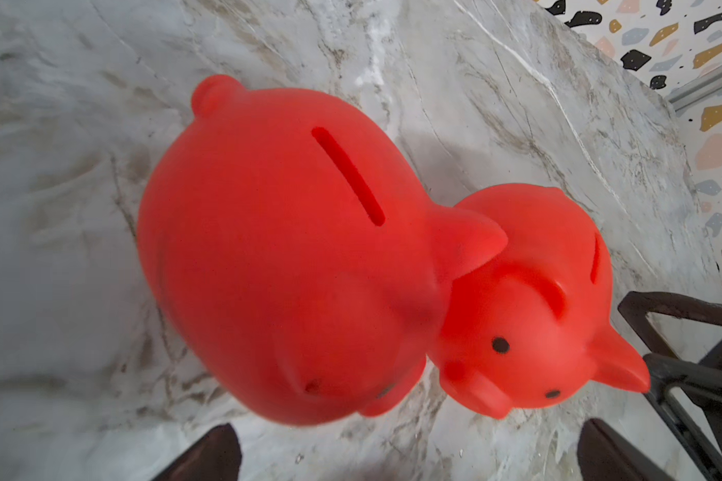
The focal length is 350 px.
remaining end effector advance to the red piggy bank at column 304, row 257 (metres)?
0.017 metres.
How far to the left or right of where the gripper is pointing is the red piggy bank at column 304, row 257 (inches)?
Left by 1.1 inches.
